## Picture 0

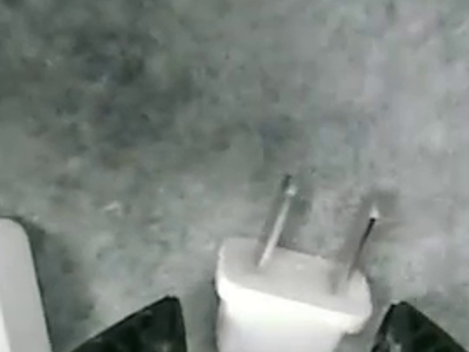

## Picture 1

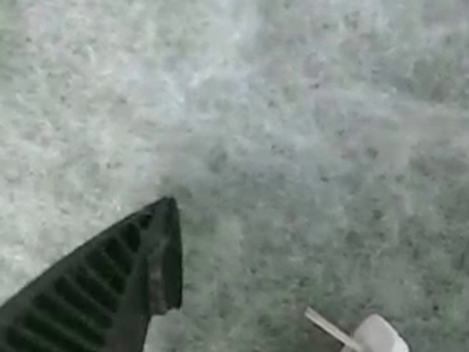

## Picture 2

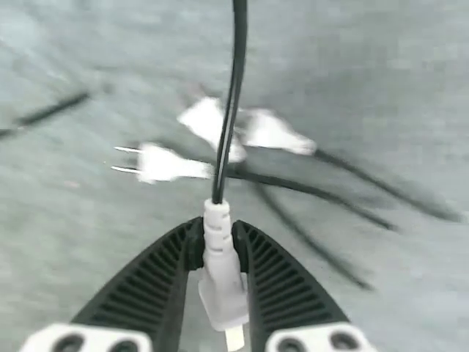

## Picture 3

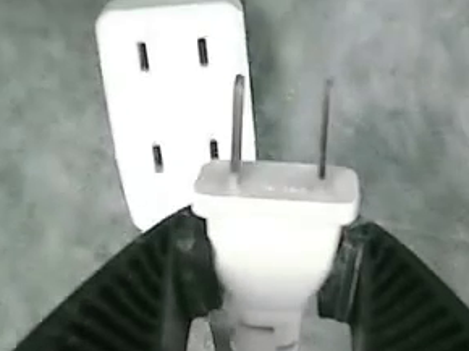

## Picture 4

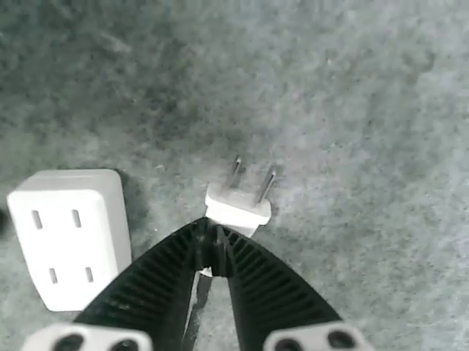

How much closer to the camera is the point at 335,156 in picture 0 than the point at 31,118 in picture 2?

6.8 cm

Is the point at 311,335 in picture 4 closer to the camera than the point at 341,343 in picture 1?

yes

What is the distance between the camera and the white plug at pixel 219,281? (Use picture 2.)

12.0 cm

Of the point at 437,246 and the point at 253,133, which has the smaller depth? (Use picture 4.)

the point at 253,133

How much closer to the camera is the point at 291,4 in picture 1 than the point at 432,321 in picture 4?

4.2 cm

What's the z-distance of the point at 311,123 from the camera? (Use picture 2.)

21.0 cm

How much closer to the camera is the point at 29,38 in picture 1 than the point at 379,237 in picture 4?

2.4 cm

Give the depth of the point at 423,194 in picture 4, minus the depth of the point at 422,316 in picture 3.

3.2 cm

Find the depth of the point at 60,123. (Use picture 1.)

12.2 cm

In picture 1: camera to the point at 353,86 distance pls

12.8 cm

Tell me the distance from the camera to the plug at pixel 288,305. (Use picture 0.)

12.7 cm

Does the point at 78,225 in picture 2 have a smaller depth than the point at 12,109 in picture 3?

no

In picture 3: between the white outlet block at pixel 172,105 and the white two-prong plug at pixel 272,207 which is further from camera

the white outlet block

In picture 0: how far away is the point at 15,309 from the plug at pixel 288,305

4.3 cm

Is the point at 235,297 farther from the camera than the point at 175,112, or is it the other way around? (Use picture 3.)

the point at 175,112

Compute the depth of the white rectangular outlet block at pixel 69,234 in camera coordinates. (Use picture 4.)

10.9 cm

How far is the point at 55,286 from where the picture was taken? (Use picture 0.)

13.8 cm

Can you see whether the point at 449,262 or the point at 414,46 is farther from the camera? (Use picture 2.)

the point at 449,262

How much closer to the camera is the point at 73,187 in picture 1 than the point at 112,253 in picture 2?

9.5 cm

